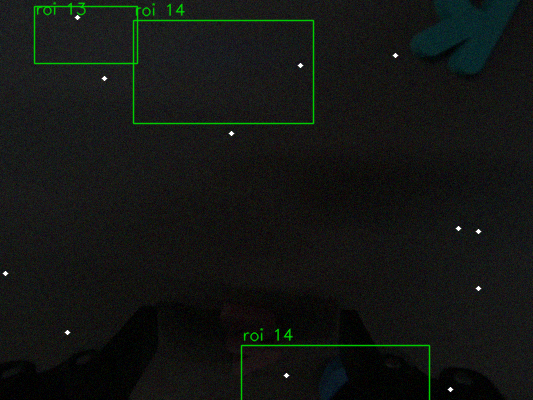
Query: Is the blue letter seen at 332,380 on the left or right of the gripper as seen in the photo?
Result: right
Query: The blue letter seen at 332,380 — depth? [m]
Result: 0.153
